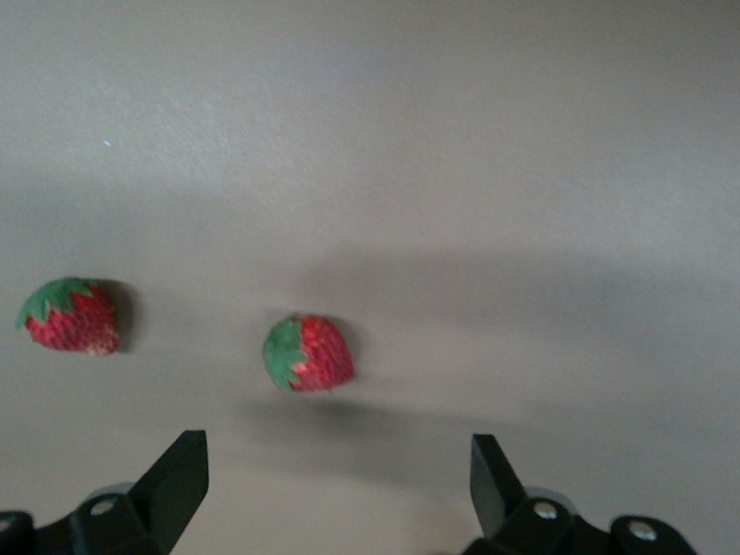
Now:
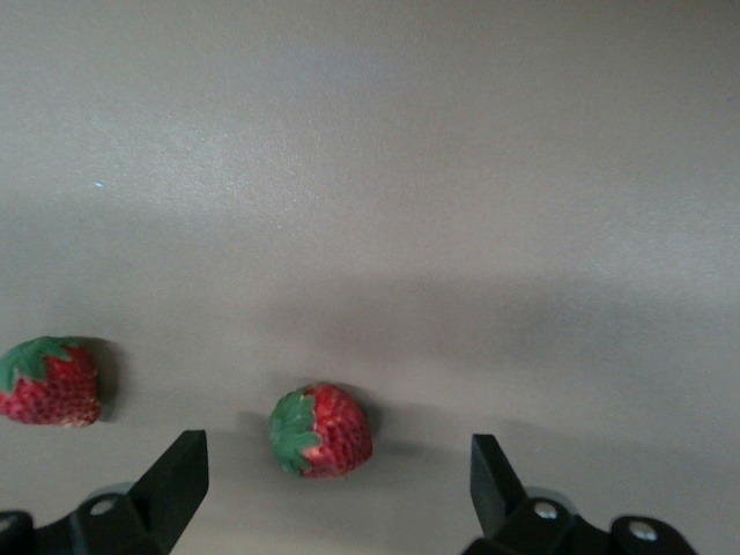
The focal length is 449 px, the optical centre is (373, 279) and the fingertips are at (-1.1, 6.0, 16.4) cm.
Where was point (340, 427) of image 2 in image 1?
[323, 347]
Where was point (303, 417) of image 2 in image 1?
[292, 339]
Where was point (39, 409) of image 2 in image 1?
[68, 337]
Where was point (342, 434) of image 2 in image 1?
[325, 353]
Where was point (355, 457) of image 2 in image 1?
[337, 374]
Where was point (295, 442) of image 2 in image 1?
[285, 358]
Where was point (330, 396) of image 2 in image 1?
[314, 322]
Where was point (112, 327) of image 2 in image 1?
[125, 270]
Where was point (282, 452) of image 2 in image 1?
[274, 368]
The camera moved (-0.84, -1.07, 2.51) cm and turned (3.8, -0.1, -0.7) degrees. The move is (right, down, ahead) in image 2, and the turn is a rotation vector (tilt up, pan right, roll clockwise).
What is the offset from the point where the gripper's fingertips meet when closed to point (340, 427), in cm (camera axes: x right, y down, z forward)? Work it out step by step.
In image 1: (323, 347)
Lens distortion: small
Without the rotation = (323, 347) rotated by (-3.8, 0.1, 0.7) degrees = (322, 377)
Parallax in y = 377 - 427 = -50 px
Pixels from centre = 377 - 279 = 98 px
Depth = (focal length * move down - pixels from centre * move ahead) / parallax = (449 * (-1.07) - 98 * 2.51) / (-50) = (-480.43 - 245.98) / (-50) = -726.41 / (-50) = 14.5 cm
Right of the camera = (x - centre x) * depth / focal length = (340 - 373) * 14.5 / 449 = -1.1 cm
Down from the camera = (y - centre y) * depth / focal length = (427 - 279) * 14.5 / 449 = 4.8 cm
From the fingertips = (right, down, depth) - fingertips = (-1.1, 4.8, 14.5) - (-1.1, 6.0, 16.4) = (0.0, -1.2, -1.9) cm
Between the fingers? maybe
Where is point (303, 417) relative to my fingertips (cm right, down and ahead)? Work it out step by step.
In image 1: (292, 339)
Lens distortion: small
Without the rotation = (292, 339) rotated by (-3.8, 0.1, 0.7) degrees = (291, 369)
Parallax in y = 369 - 417 = -48 px
Pixels from centre = 369 - 279 = 90 px
Depth = (focal length * move down - pixels from centre * move ahead) / parallax = (449 * (-1.07) - 90 * 2.51) / (-48) = (-480.43 - 225.9) / (-48) = -706.33 / (-48) = 14.7 cm
Right of the camera = (x - centre x) * depth / focal length = (303 - 373) * 14.7 / 449 = -2.3 cm
Down from the camera = (y - centre y) * depth / focal length = (417 - 279) * 14.7 / 449 = 4.5 cm
From the fingertips = (right, down, depth) - fingertips = (-2.3, 4.5, 14.7) - (-1.1, 6.0, 16.4) = (-1.2, -1.5, -1.7) cm
Between the fingers? maybe
